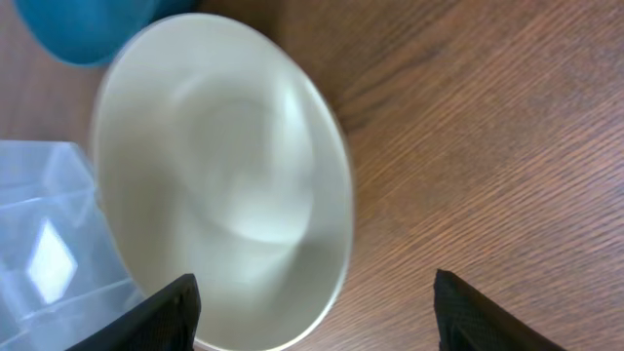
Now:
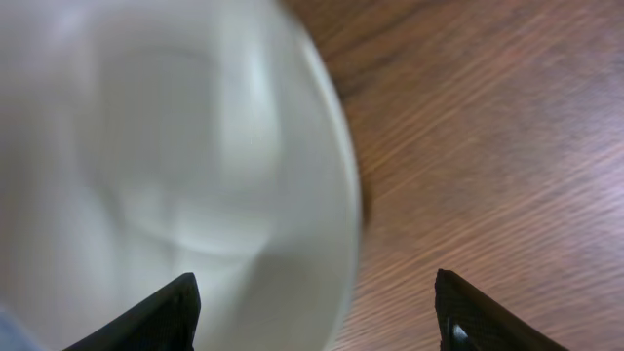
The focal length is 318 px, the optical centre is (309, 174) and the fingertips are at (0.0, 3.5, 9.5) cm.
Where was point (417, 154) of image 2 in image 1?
[407, 164]
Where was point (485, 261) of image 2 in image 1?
[461, 243]
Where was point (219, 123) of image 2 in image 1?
[269, 147]
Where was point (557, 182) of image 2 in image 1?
[505, 183]
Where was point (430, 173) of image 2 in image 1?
[416, 178]
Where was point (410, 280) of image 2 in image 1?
[409, 260]
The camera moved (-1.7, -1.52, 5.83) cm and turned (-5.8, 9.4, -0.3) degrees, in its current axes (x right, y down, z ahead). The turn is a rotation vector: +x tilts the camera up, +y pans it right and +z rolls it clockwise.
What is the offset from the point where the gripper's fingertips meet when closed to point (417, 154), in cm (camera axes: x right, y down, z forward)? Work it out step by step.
Match in image 1: (407, 164)
Lens distortion: small
With the camera's turn undone = (407, 164) rotated by (5.8, -9.4, 0.3) degrees = (353, 133)
Shift in x = 353 − 417 = -64 px
Pixels from centre = 353 − 309 = 44 px
Depth = (focal length × move right − pixels from centre × move ahead) ÷ shift = (318 × (-1.7) − 44 × 5.83) ÷ (-64) = (-540.6 − 256.52) ÷ (-64) = -797.12 ÷ (-64) = 12.5 cm
Right of the camera = (x − centre x) × depth ÷ focal length = (417 − 309) × 12.5 ÷ 318 = 4.2 cm
Down from the camera = (y − centre y) × depth ÷ focal length = (154 − 174) × 12.5 ÷ 318 = -0.8 cm
From the fingertips = (right, down, depth) − fingertips = (4.2, -0.8, 12.5) − (0.0, 3.5, 9.5) = (4.2, -4.3, 3.0) cm
Would the fingertips close on that exact spot? no
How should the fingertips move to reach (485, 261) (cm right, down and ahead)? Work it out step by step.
Match in image 1: (461, 243)
Lens distortion: small
With the camera's turn undone = (461, 243) rotated by (5.8, -9.4, 0.3) degrees = (399, 207)
Shift in x = 399 − 485 = -86 px
Pixels from centre = 399 − 309 = 90 px
Depth = (focal length × move right − pixels from centre × move ahead) ÷ shift = (318 × (-1.7) − 90 × 5.83) ÷ (-86) = (-540.6 − 524.7) ÷ (-86) = -1065.3 ÷ (-86) = 12.4 cm
Right of the camera = (x − centre x) × depth ÷ focal length = (485 − 309) × 12.4 ÷ 318 = 6.9 cm
Down from the camera = (y − centre y) × depth ÷ focal length = (261 − 174) × 12.4 ÷ 318 = 3.4 cm
From the fingertips = (right, down, depth) − fingertips = (6.9, 3.4, 12.4) − (0.0, 3.5, 9.5) = (6.9, -0.1, 2.9) cm
Would the fingertips close on that exact spot? no
